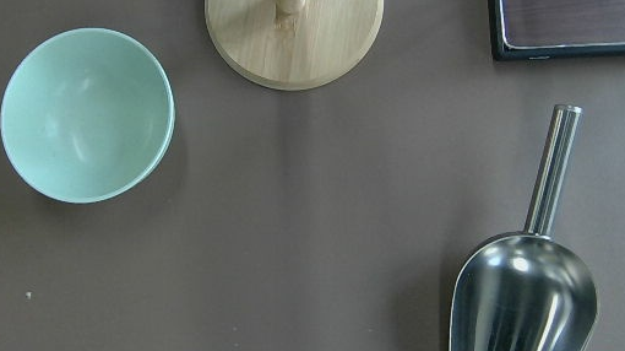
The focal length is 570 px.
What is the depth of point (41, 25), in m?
0.501
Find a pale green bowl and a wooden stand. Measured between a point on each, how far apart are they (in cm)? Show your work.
Pale green bowl: pixel (88, 104), depth: about 47.2 cm
Wooden stand: pixel (293, 16), depth: about 47.0 cm
Offset in the image plane: about 18.5 cm
Depth offset = 47.2 - 47.0 = 0.2 cm
Total distance = sqrt(offset in the image plane^2 + depth offset^2) = sqrt(18.5^2 + 0.2^2) = 18.5 cm
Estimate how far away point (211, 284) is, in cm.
45.6
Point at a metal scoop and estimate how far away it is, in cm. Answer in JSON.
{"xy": [523, 302], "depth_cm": 41.2}
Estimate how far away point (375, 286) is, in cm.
44.4
